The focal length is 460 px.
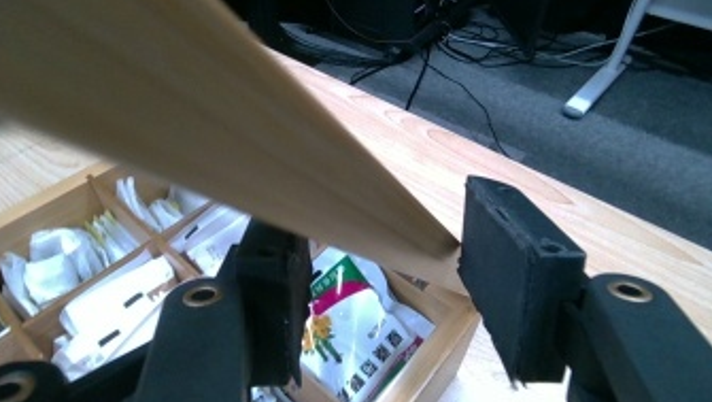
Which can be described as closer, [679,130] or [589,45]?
[679,130]

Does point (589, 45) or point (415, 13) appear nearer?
point (415, 13)

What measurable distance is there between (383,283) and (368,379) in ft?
0.148

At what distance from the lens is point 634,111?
160.0 centimetres

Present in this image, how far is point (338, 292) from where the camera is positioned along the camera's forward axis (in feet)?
0.773

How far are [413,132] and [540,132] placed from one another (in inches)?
47.78

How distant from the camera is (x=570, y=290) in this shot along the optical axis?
72 millimetres

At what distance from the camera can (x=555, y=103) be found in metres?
1.619

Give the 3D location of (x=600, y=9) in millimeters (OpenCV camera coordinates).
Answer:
(986, -773, 1838)

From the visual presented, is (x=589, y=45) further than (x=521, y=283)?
Yes

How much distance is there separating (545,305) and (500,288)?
0.034ft

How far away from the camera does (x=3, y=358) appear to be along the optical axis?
20.1cm

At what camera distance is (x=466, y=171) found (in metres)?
0.393

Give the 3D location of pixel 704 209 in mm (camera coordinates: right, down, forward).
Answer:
(966, 23, 1291)

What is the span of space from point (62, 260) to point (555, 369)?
0.820ft

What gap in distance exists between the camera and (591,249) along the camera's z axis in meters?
0.340

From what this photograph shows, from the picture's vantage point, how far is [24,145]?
0.397 metres

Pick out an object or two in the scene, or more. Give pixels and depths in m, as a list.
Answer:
- flower-printed packet [349,335]: 0.226 m
